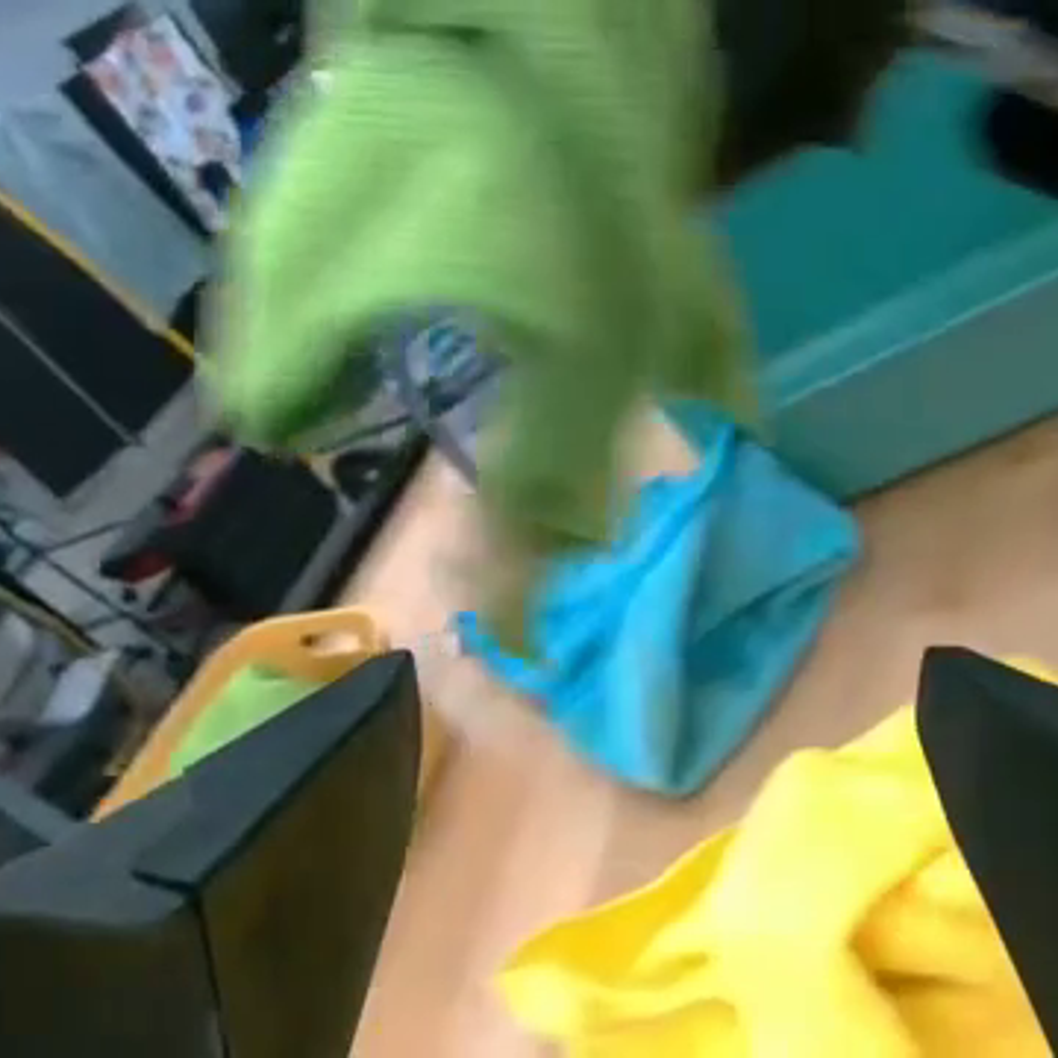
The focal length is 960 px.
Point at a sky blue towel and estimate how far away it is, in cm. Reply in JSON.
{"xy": [677, 618], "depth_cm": 38.0}
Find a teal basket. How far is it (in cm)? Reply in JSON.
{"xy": [880, 310], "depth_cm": 55.8}
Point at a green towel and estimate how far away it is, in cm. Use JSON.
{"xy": [489, 145], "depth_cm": 15.1}
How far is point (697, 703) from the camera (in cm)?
39.9
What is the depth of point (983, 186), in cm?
51.2
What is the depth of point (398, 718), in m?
0.099
